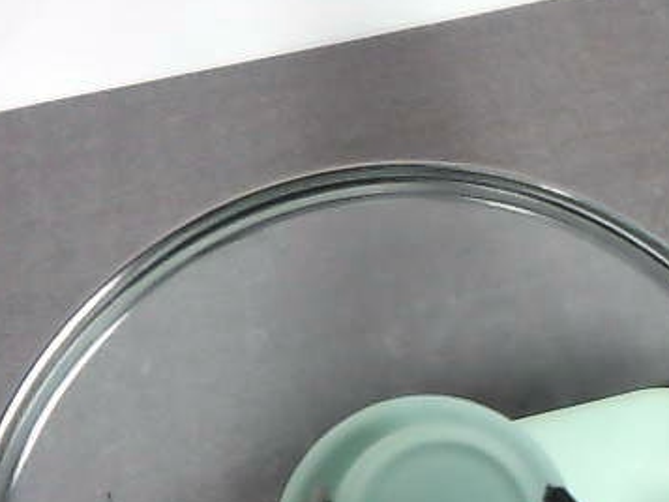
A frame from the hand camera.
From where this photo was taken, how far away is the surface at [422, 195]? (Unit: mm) 174
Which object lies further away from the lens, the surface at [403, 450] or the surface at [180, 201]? surface at [180, 201]
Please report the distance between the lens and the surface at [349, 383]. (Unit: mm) 489
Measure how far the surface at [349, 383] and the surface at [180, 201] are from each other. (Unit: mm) 165
